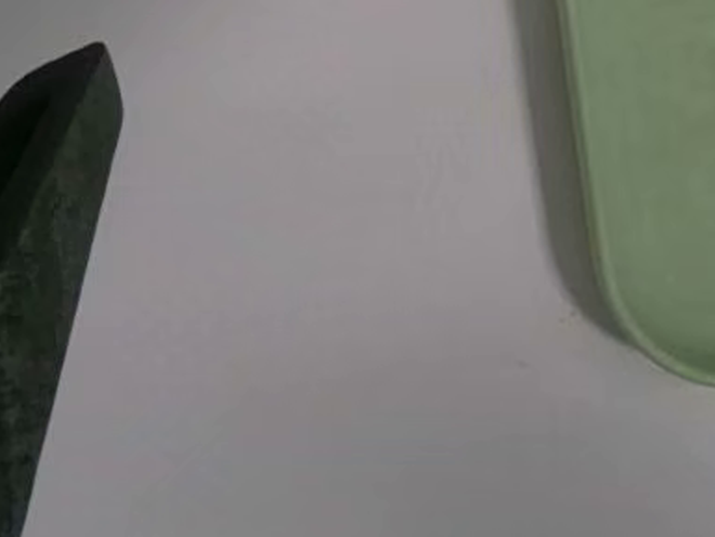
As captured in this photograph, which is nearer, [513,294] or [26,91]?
[26,91]

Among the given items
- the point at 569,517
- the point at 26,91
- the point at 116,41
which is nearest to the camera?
the point at 26,91

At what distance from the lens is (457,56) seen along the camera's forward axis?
9.95 inches

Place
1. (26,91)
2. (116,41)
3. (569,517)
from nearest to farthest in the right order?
(26,91) < (116,41) < (569,517)

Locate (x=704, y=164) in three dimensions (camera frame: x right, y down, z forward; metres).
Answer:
(0.077, -0.023, 0.260)

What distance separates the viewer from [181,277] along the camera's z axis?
0.256m

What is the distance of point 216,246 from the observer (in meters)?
0.255

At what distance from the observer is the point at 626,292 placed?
0.264 meters

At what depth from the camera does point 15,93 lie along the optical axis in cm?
11.1

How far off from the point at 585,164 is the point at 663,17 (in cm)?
3.7

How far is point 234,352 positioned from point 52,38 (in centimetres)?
7.5

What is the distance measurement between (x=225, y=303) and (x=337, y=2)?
0.221 feet

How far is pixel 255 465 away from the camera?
0.266 m

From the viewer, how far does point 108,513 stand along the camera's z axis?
0.867 ft

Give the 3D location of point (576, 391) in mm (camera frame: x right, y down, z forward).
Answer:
(50, 27, 270)

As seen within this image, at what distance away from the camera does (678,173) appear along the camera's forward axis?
260 mm

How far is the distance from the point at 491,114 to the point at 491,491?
0.084m

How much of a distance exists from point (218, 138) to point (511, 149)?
0.063m

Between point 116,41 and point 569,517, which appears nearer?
point 116,41

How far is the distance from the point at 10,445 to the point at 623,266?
0.188 m

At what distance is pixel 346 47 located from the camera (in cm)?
25.0

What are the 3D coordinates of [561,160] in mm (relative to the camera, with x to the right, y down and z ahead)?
(45, -24, 260)
